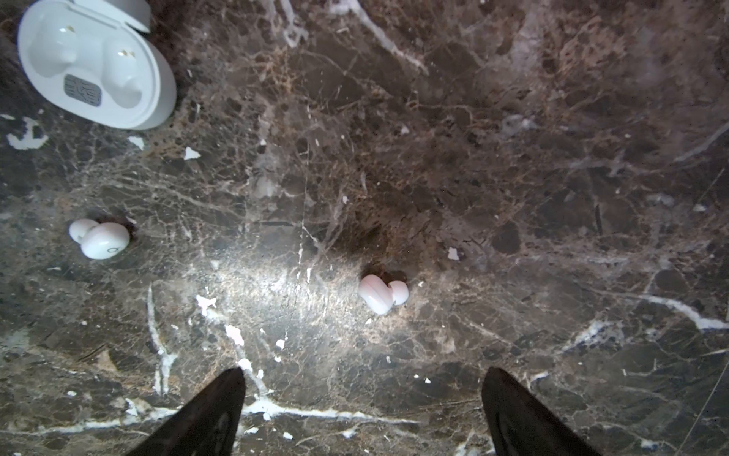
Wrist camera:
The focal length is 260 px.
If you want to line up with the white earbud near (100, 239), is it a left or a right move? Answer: Should be left.
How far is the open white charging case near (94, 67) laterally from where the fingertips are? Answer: 112 mm to the left or so.
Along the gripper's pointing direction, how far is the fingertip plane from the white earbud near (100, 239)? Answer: Still 56 mm.
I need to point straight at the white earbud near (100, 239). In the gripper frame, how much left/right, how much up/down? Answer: Move 132 mm to the left and 28 mm up.
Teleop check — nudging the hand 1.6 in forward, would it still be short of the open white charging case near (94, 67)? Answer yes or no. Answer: yes
